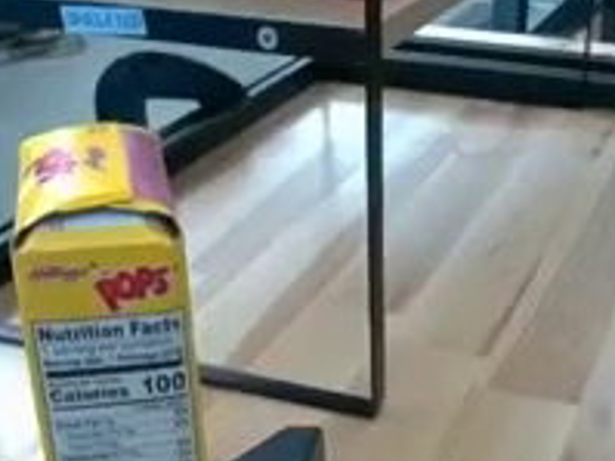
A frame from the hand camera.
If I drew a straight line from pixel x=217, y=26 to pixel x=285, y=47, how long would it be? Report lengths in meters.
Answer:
Around 0.025 meters.
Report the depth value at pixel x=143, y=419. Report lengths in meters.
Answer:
Its depth is about 0.271 meters.
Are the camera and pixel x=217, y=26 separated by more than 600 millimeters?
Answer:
No
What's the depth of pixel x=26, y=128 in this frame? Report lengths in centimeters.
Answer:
The camera is 341.1 centimeters from pixel x=26, y=128.
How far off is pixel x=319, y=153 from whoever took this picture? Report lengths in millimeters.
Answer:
Pixel x=319, y=153 sits about 648 millimeters away.
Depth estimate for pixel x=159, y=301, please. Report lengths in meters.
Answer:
Close to 0.257 meters.
